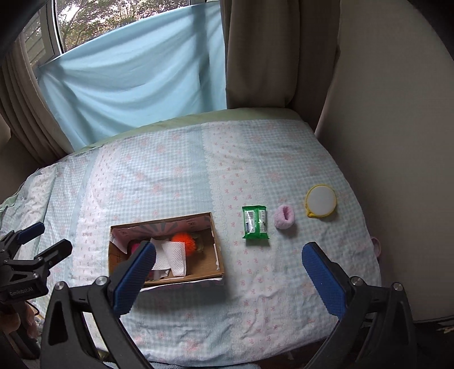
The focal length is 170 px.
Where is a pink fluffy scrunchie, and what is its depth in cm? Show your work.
Pixel: (284, 215)
Endpoints: (284, 204), (284, 229)
Size in pixels = 229 - 204 = 25 px
True size ~ 7.6 cm
Depth = focal length * true size / size in pixels = 170 * 7.6 / 25 = 51.7 cm
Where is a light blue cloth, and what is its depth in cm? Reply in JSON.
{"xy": [159, 67], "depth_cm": 74.8}
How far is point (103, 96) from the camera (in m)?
0.770
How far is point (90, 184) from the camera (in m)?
0.647
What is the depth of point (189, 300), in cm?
41.7
